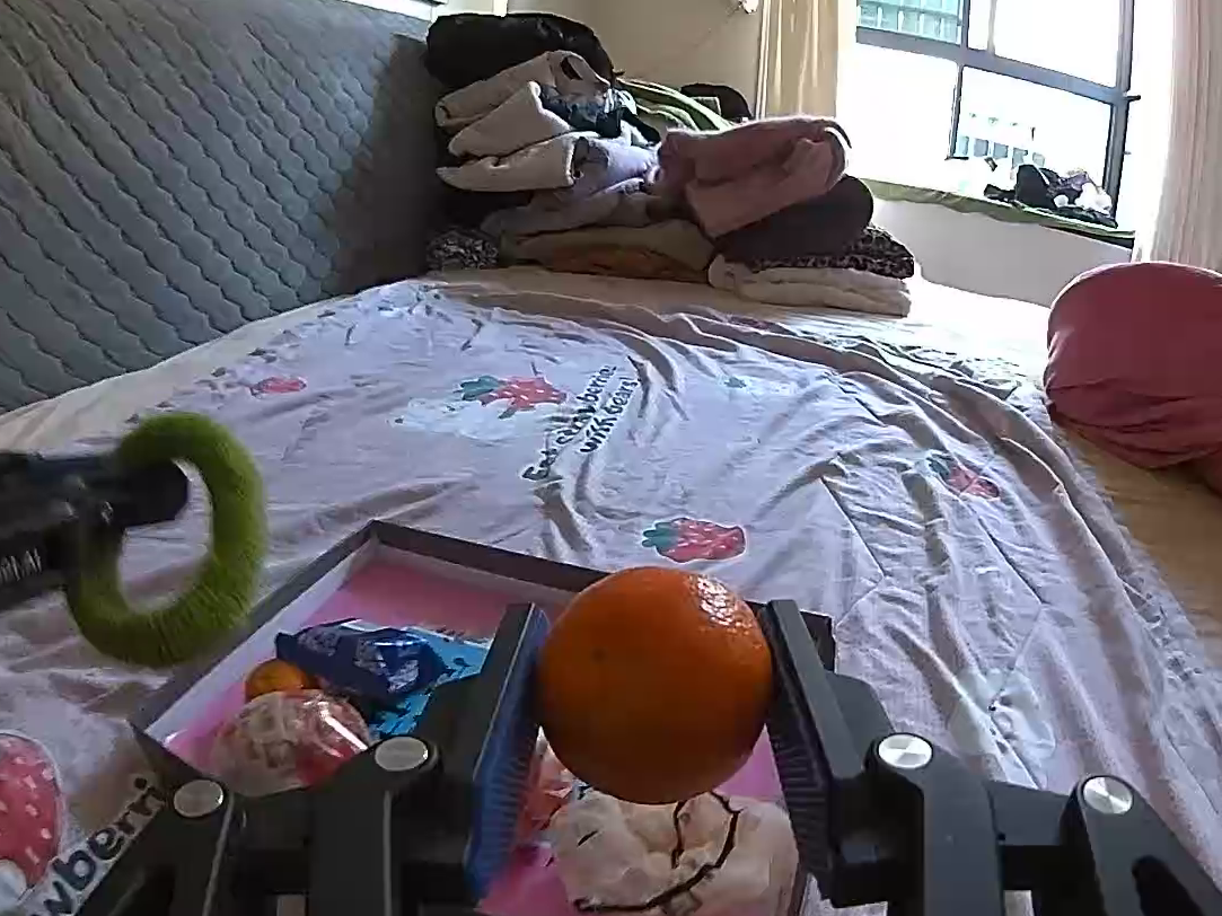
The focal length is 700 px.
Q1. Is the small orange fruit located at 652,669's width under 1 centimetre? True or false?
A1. false

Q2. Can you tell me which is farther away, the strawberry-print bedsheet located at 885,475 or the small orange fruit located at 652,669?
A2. the strawberry-print bedsheet

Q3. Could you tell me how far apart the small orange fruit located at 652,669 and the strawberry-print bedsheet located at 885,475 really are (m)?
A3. approximately 0.535 metres

